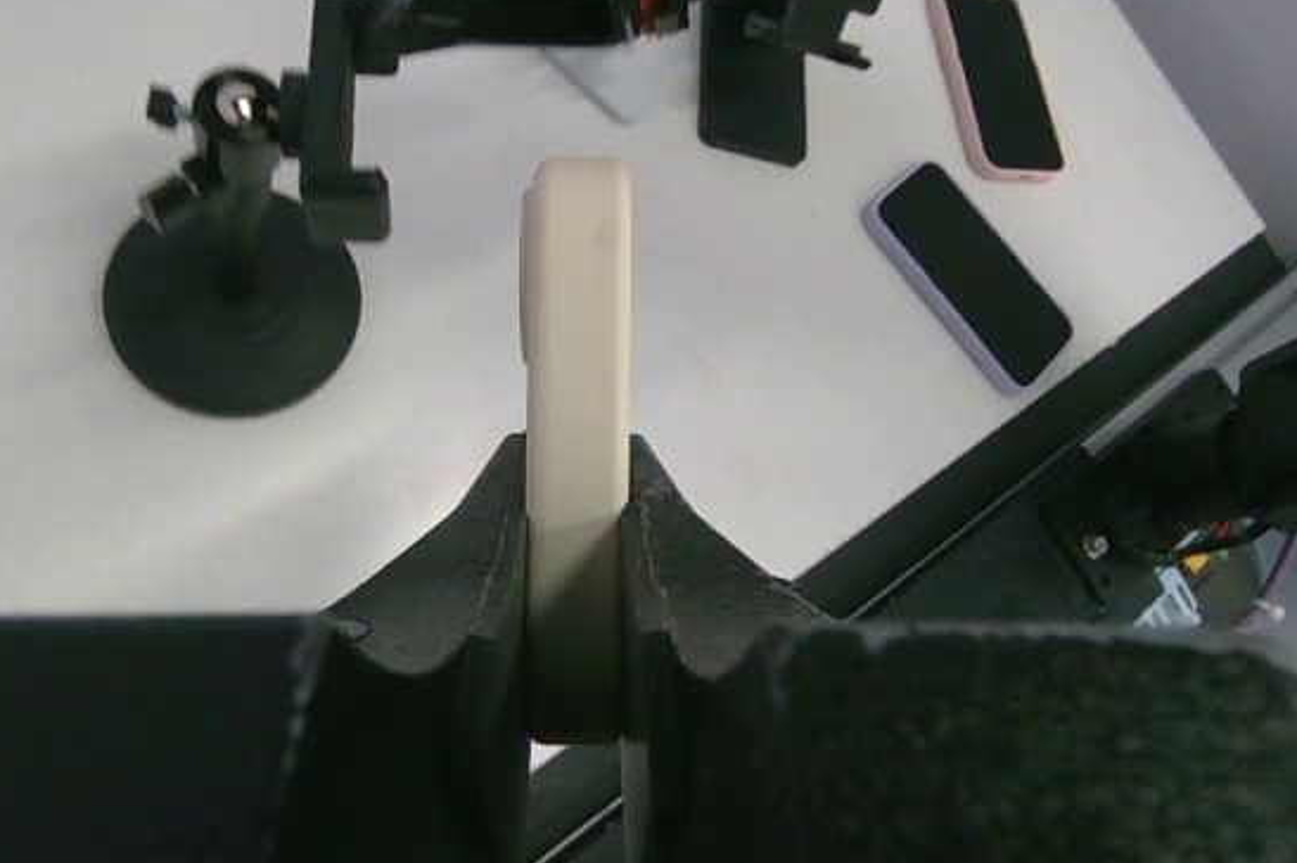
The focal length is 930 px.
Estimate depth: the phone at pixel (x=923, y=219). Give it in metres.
Estimated at 0.577 m.

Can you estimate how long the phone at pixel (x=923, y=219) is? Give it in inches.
Maybe 5.8 in.

